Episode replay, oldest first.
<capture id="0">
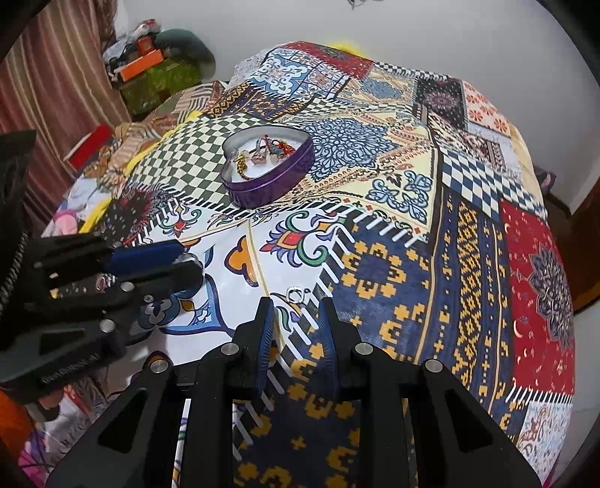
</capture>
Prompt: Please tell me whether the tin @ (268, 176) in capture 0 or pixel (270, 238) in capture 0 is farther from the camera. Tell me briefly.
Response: The tin @ (268, 176) in capture 0 sits farther back.

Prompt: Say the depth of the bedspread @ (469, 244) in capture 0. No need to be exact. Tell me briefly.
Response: I'd say 152mm.

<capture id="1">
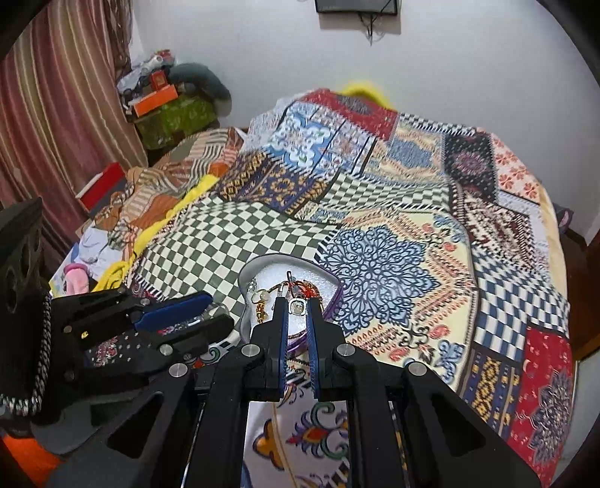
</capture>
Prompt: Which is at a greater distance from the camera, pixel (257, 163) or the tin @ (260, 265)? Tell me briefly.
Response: Looks like pixel (257, 163).

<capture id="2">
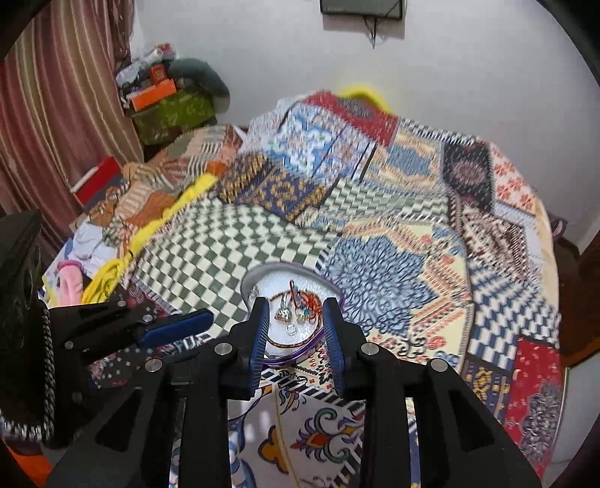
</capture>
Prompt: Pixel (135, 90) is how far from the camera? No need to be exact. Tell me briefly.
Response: Maybe 1008mm.

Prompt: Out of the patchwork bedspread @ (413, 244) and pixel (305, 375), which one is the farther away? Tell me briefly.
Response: The farther one is the patchwork bedspread @ (413, 244).

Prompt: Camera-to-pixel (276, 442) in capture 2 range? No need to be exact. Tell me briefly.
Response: Somewhere near 128mm.

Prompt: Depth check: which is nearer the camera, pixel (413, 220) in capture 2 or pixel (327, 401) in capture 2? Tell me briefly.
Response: Pixel (327, 401) in capture 2.

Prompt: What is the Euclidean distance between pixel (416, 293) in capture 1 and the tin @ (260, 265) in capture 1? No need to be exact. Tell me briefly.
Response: Estimated: 159mm.

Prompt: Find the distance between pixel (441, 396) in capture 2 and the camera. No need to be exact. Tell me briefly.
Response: About 50mm from the camera.

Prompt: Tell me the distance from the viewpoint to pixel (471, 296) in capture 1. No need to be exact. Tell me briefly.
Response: I'd say 162mm.

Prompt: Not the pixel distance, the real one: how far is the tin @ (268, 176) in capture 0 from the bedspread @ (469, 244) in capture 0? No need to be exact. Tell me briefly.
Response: They're about 185mm apart.

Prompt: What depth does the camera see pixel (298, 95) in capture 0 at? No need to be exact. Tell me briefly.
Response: The camera is 407mm from pixel (298, 95) in capture 0.

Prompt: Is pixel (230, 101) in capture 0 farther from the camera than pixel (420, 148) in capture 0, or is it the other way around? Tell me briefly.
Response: It's pixel (230, 101) in capture 0.

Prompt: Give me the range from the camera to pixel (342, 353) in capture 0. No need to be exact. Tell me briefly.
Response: Depth: 78mm.

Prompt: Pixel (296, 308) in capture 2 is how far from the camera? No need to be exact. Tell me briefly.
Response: 212mm from the camera.

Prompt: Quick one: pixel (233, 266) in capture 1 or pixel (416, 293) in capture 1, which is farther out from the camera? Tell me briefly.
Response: That would be pixel (233, 266) in capture 1.

